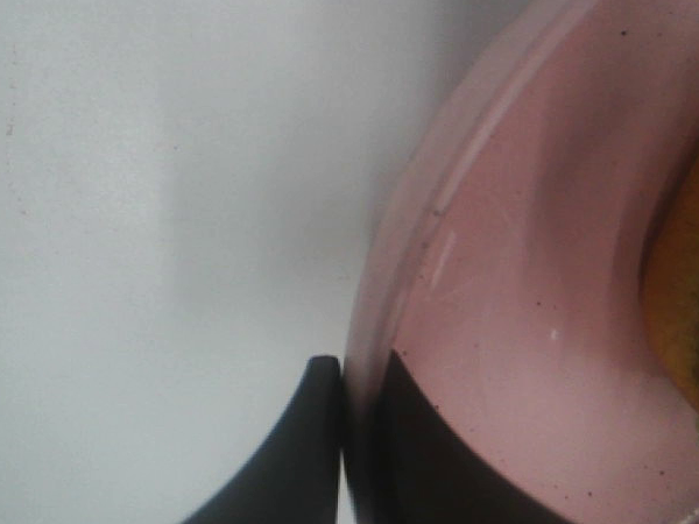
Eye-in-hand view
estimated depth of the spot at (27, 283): 15.7 cm
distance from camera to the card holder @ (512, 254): no card holder in this image
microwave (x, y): can't see any microwave
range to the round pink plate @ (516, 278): 12.1 cm
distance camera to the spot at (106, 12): 13.6 cm
